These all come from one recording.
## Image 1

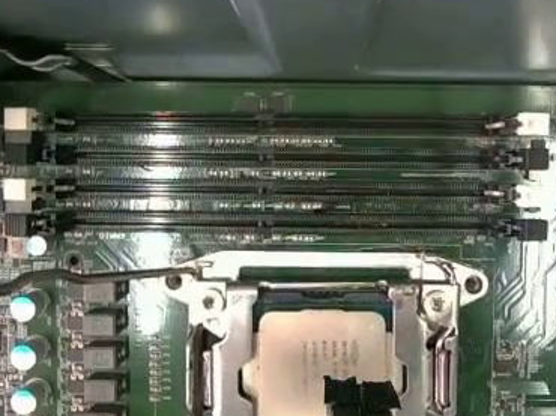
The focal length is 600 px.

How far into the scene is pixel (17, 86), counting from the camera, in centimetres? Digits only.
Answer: 19.4
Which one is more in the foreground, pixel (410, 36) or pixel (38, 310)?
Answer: pixel (410, 36)
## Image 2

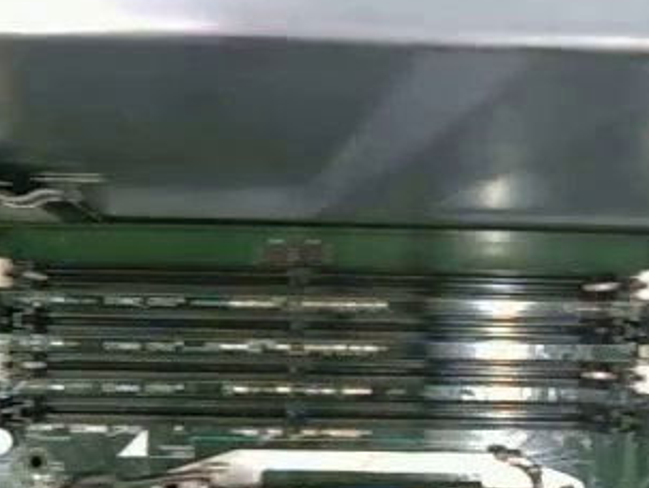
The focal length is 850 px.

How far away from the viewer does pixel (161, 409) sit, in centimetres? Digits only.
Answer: 19.6
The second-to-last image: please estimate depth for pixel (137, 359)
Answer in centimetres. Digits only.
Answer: 19.8
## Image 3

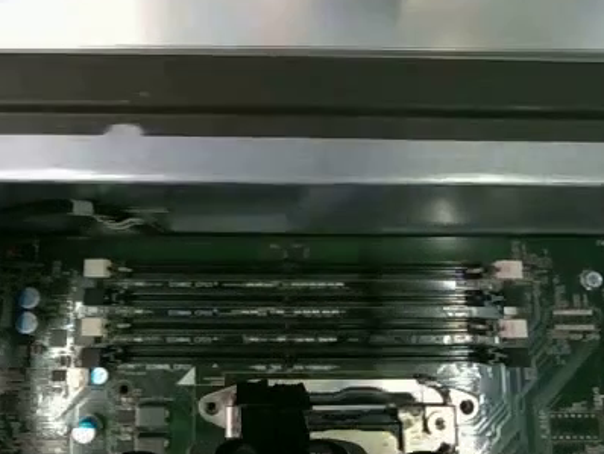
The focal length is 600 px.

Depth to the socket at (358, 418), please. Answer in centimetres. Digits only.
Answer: 22.7
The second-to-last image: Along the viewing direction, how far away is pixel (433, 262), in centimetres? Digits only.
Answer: 21.1
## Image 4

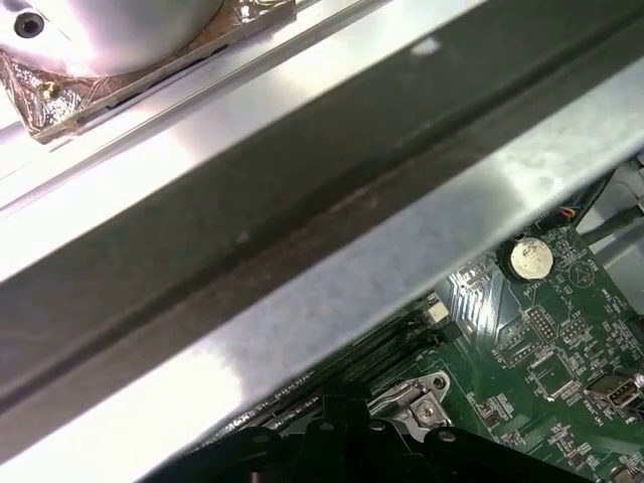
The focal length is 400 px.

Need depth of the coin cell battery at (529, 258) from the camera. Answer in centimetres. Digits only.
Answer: 18.2
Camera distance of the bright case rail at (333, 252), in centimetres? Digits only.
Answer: 3.3
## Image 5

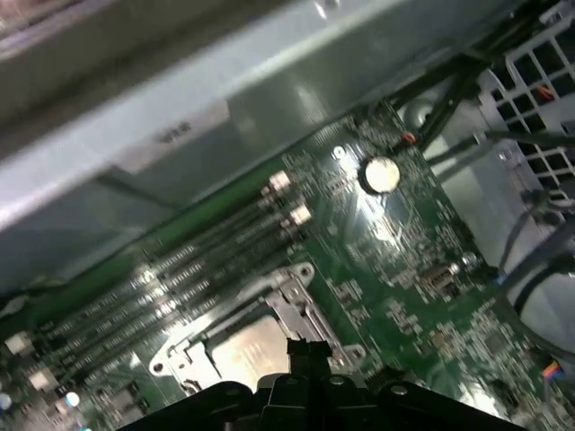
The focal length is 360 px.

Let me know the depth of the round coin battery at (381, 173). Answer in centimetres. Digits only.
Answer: 20.4
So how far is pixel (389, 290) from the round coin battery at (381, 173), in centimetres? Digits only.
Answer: 6.8
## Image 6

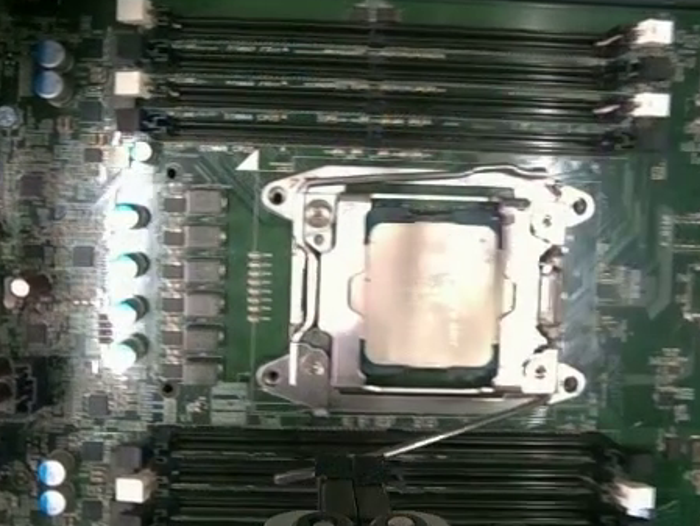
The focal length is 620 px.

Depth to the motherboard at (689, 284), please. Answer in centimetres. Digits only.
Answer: 20.5
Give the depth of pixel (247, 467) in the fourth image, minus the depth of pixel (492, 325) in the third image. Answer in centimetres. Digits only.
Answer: -14.0
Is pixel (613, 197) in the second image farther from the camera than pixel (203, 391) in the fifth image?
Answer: Yes
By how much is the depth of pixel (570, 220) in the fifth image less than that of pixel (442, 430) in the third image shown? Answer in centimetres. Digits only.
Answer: 7.6
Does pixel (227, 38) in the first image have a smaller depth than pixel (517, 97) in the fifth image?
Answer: Yes
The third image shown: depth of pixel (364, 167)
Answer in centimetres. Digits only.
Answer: 8.7
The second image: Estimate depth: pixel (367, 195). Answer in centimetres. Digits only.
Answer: 17.4
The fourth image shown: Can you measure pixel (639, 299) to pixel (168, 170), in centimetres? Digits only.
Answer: 25.4
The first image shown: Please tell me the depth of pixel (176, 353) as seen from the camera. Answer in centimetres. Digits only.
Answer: 19.7
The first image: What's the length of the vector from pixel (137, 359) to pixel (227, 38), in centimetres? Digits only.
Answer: 11.1
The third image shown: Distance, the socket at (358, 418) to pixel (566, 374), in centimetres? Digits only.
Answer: 8.3
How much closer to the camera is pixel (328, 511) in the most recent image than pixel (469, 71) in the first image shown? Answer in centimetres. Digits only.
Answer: 6.0
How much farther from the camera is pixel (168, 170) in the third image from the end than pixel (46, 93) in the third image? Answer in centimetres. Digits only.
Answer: 13.1
